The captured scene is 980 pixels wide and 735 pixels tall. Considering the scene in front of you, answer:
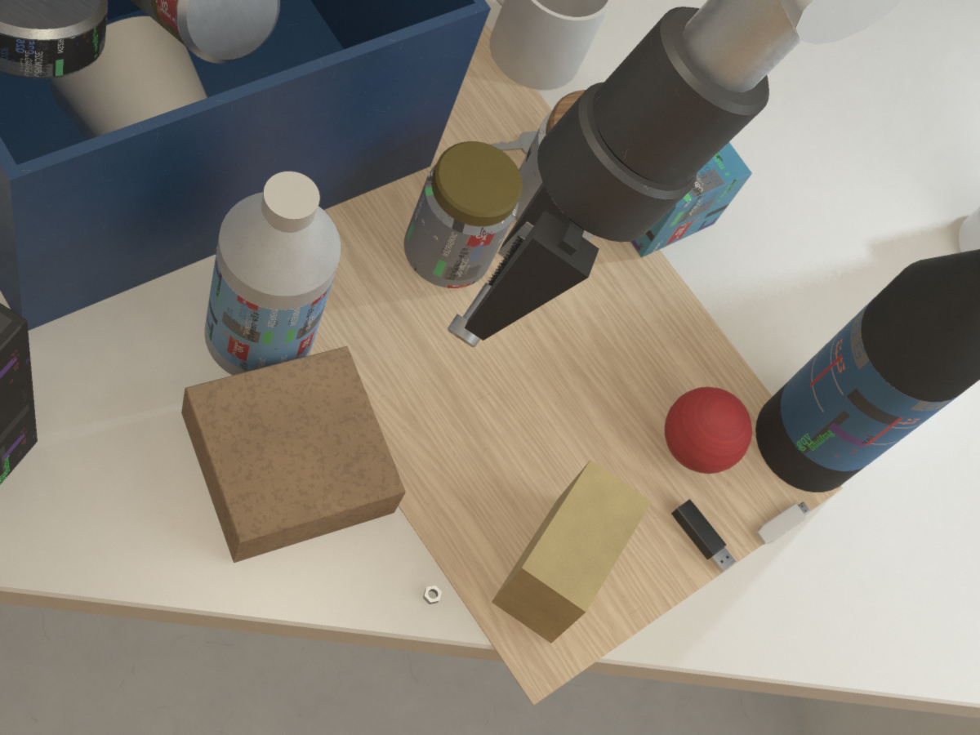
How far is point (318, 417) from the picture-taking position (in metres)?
0.831

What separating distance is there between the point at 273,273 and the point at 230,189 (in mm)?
101

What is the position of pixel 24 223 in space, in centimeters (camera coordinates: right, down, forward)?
(-24.9, -7.7, 74.3)

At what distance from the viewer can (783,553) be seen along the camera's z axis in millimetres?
916

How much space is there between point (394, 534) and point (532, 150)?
0.890ft

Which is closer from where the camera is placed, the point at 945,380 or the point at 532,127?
the point at 945,380

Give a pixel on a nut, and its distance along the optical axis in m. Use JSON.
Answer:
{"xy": [434, 590], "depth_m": 0.841}

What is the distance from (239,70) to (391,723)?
72.8 centimetres

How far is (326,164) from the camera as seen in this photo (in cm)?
88.4

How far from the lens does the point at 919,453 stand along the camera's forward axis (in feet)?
3.209

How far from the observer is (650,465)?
0.918 m

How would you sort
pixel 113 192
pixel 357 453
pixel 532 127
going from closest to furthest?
1. pixel 113 192
2. pixel 357 453
3. pixel 532 127

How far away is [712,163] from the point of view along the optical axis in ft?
3.128

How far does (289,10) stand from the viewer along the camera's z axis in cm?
100.2

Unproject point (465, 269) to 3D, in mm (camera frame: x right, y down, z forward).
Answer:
(-16, -64, 911)

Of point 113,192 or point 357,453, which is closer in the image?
point 113,192

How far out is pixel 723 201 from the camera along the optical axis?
0.980 meters

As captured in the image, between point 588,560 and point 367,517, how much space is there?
0.139 m

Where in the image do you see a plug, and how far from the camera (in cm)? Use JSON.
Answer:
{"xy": [782, 523], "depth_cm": 91.7}
